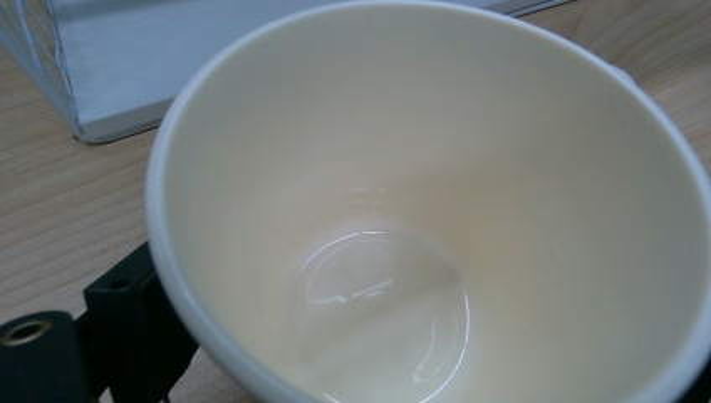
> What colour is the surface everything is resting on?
Light brown
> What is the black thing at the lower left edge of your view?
Part of my gripper
> Range to the mug at (x=436, y=209)? Round it. Write numbers in words.
five inches
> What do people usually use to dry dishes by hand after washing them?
A tea towel
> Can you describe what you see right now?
I'm looking down into a cream-coloured cup on a wood-grain surface, with a pale flat object behind it and a black gripper part at the lower left.
